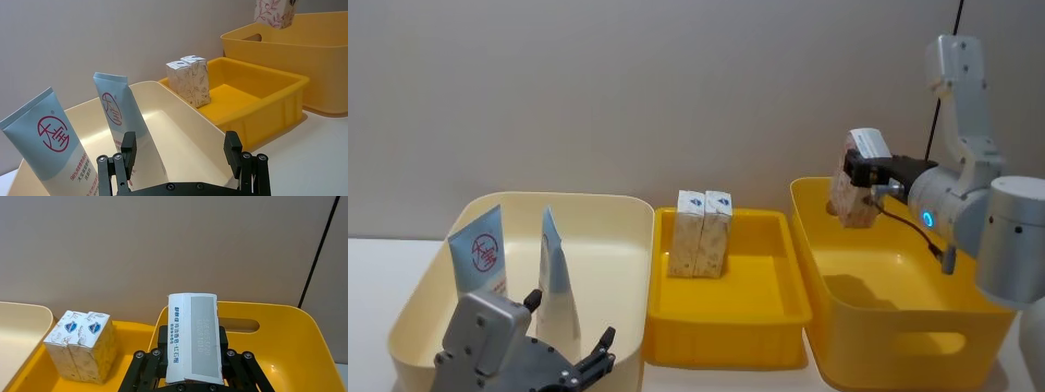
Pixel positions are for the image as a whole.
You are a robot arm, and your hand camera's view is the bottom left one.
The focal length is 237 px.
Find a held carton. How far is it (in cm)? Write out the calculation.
Location: (192, 336)
Edge pixels: (167, 337), (219, 339)
Size in the image = √((219 - 167)² + (339 - 337)²) = 52 px
Physical size ≈ 3.2 cm
Distance = focal length · physical size / size in the image = 237 · 3.2 / 52 = 14.6 cm
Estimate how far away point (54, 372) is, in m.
0.364
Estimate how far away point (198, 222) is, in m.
0.268
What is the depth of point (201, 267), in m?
0.307
